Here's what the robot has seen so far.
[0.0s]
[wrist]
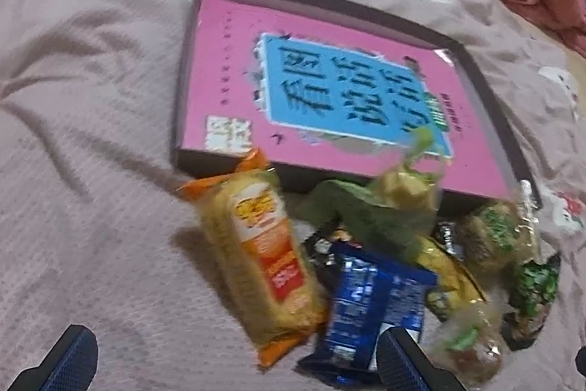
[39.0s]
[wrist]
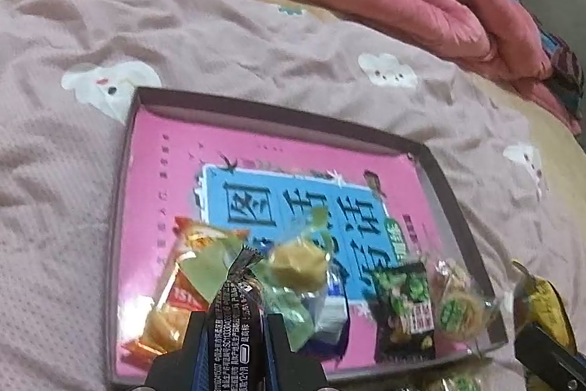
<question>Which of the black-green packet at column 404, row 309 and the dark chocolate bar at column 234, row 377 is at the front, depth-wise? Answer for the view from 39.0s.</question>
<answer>The dark chocolate bar, by the look of it.</answer>
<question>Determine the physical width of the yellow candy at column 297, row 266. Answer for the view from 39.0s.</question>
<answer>About 1.3 inches across.</answer>
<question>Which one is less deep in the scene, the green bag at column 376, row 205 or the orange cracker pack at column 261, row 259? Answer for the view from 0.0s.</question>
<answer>The orange cracker pack is closer to the camera.</answer>
